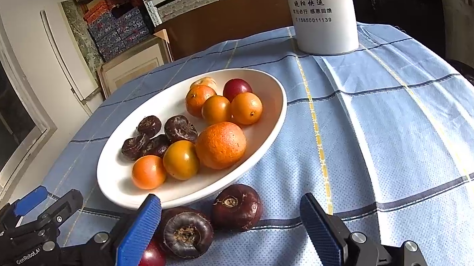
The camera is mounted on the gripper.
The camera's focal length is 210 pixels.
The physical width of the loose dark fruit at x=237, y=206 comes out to 4.0 cm.
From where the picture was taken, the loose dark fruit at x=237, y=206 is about 15.0 cm away.
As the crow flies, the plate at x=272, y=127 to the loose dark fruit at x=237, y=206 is 8.0 cm.
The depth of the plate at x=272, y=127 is 18.7 cm.
